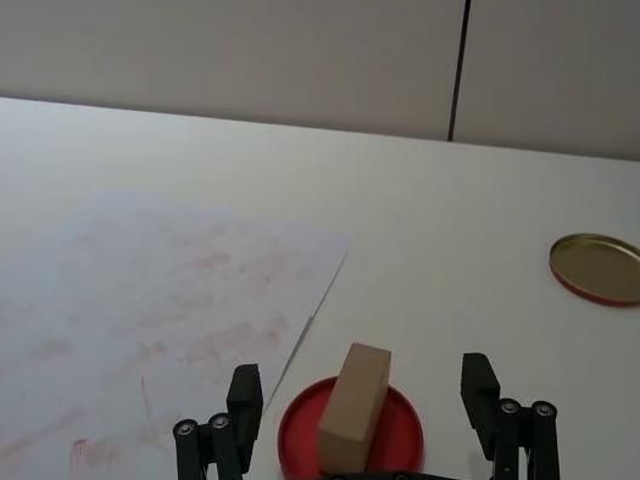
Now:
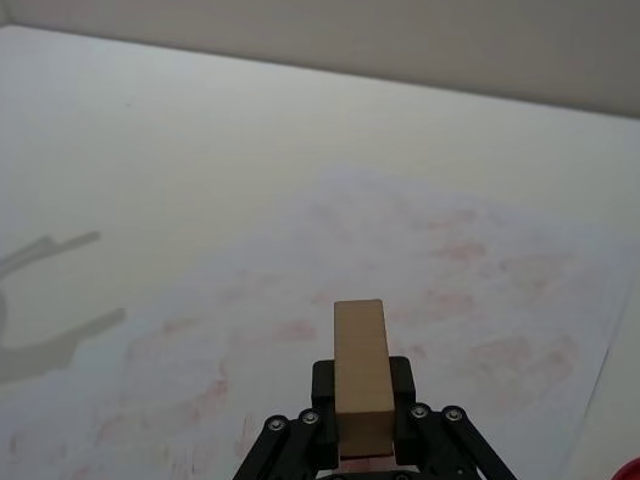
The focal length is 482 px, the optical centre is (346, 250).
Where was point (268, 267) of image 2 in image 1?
[29, 297]
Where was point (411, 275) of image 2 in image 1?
[163, 286]
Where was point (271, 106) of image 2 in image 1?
[46, 144]
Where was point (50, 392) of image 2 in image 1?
out of view
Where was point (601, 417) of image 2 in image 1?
[296, 371]
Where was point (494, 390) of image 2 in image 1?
[218, 367]
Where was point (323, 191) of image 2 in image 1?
[91, 222]
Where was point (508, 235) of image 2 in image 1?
[251, 242]
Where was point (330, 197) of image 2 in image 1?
[98, 227]
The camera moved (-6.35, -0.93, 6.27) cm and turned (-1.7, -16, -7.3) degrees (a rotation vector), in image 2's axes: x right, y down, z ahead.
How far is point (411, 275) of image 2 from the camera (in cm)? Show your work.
Match in image 1: (163, 286)
Lens distortion: small
Without the rotation = (163, 286) rotated by (1.7, 16, 7.3) degrees = (303, 256)
Shift in x = 303 - 411 = -108 px
Pixels from centre = 303 - 346 = -43 px
Depth = (focal length * move right - pixels from centre * move ahead) / shift = (482 * (-6.35) - (-43) * 6.27) / (-108) = (-3060.7 - (-269.61)) / (-108) = -2791.09 / (-108) = 25.8 cm
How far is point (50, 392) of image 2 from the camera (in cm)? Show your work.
Match in image 1: out of view, so can't triangulate
Estimated depth ~ 21.3 cm
